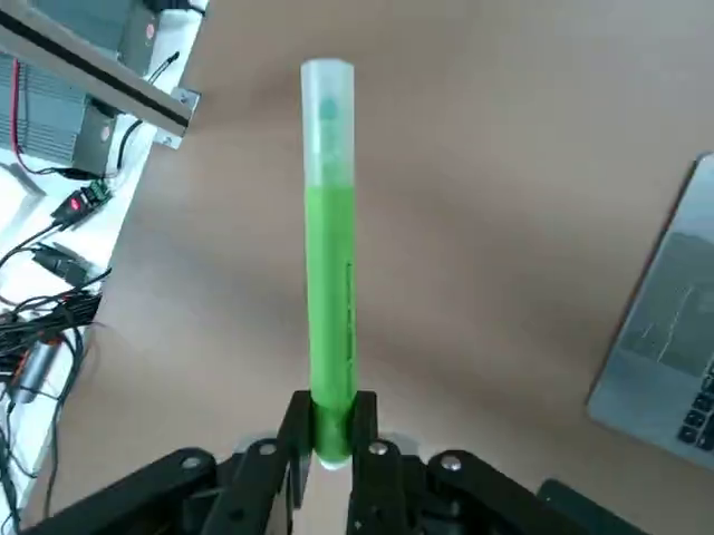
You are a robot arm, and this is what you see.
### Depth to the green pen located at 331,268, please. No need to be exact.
Close to 13 cm.

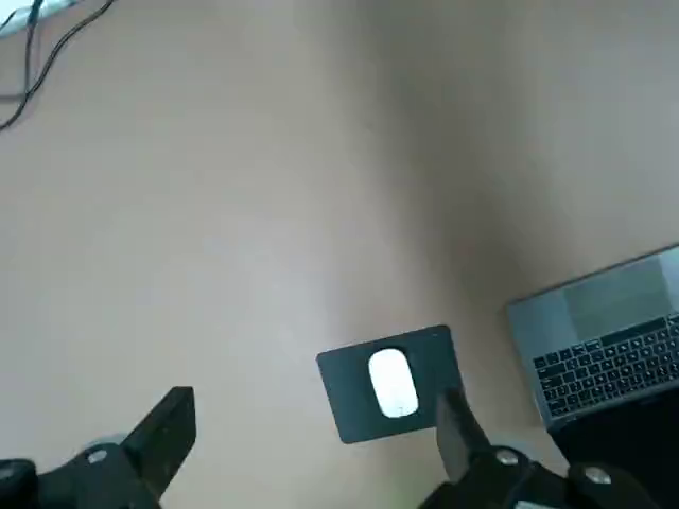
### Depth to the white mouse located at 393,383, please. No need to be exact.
Close to 63 cm.

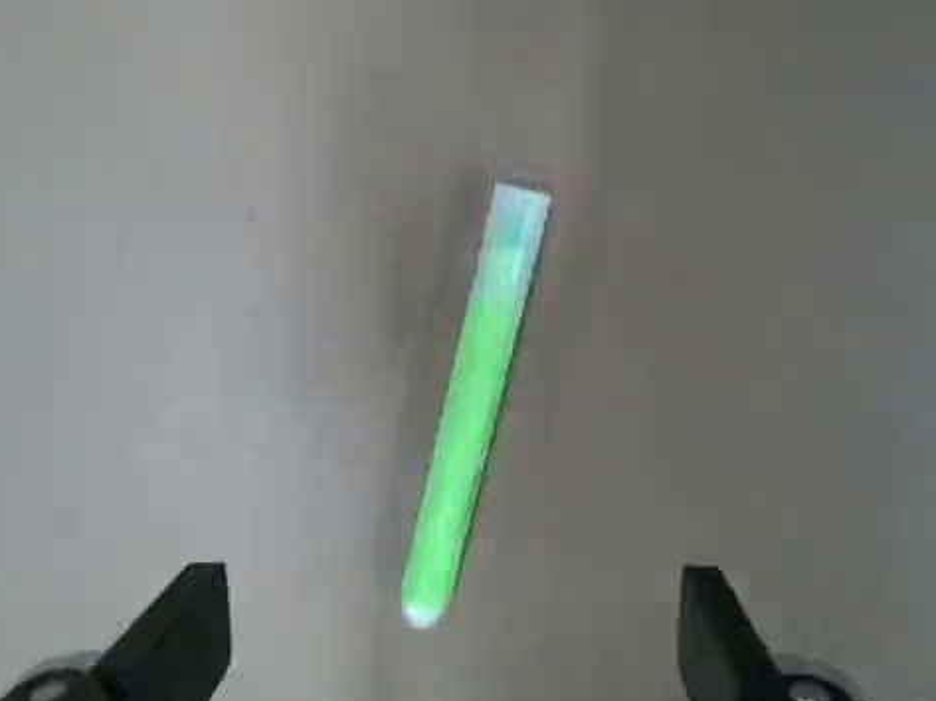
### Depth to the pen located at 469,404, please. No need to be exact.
Close to 22 cm.

